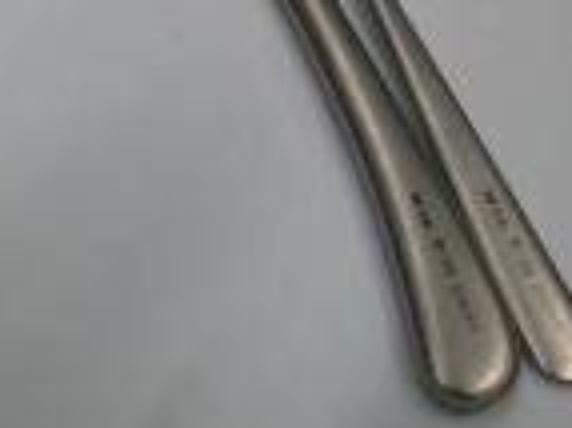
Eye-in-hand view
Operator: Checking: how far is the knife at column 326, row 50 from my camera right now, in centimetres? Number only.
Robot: 19
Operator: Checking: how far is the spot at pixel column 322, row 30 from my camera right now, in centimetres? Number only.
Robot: 19
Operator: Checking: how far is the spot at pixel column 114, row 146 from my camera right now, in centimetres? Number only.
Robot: 17
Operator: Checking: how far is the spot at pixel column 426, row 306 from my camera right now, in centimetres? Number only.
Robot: 15
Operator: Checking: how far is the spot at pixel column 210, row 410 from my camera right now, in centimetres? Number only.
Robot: 14
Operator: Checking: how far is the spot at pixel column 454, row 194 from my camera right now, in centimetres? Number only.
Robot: 17
